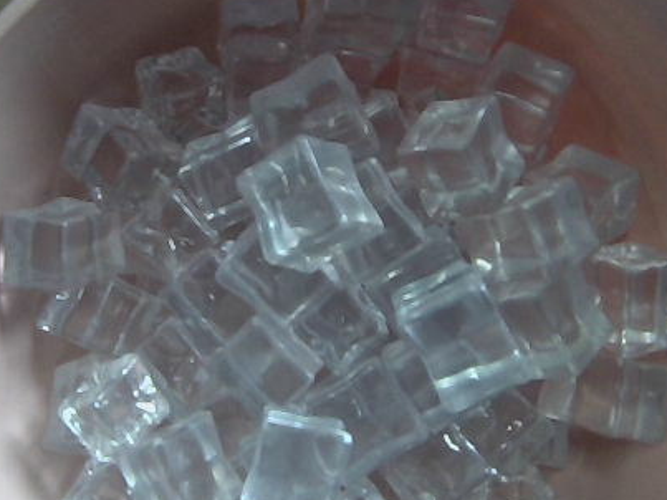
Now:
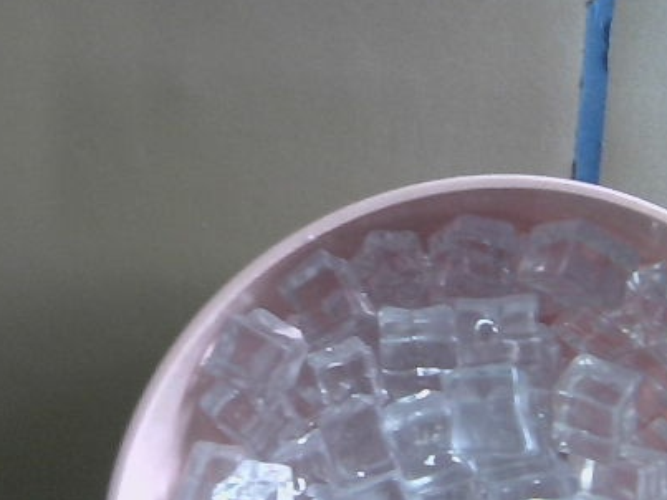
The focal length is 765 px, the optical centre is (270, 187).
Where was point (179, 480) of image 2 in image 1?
[47, 414]
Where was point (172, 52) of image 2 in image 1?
out of view
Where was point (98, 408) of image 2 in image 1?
out of view
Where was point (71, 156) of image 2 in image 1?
out of view
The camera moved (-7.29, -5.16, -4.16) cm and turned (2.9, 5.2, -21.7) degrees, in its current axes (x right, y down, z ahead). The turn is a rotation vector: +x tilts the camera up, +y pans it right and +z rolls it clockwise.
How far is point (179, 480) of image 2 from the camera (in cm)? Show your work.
In image 1: (47, 414)
Lens distortion: small
Without the rotation = (47, 414) rotated by (-2.9, -5.2, 21.7) degrees = (-113, 347)
Shift in x = -113 - 179 = -292 px
Pixels from centre = -113 - 270 = -383 px
Depth = (focal length * move right - pixels from centre * move ahead) / shift = (765 * (-7.29) - (-383) * (-4.16)) / (-292) = (-5576.85 - 1593.28) / (-292) = -7170.13 / (-292) = 24.6 cm
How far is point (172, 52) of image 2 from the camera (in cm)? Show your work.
In image 1: out of view, so can't triangulate
Depth by eye: about 29.0 cm
